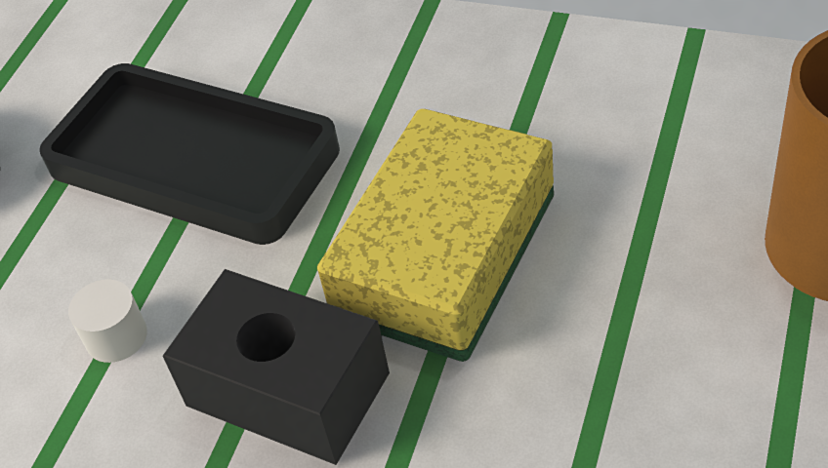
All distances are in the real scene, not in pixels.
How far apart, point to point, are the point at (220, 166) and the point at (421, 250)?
0.11 metres
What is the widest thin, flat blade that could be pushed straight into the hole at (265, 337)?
0.02 metres
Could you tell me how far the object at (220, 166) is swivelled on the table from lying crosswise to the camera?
26°
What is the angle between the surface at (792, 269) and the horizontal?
90°
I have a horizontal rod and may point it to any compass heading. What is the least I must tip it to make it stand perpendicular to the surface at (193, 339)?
90°
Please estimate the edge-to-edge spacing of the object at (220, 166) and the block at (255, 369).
0.04 metres
